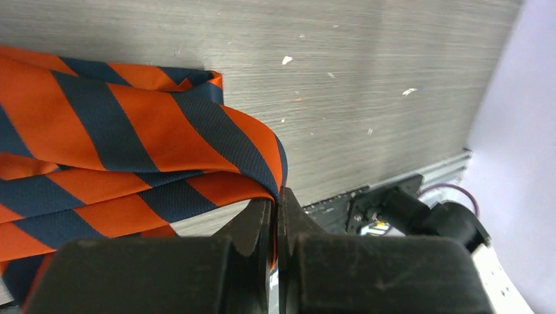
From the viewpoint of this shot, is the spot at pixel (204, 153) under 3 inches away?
Nope.
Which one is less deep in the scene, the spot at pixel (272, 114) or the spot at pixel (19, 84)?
spot at pixel (19, 84)
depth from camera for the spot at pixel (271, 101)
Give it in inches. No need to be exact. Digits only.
11
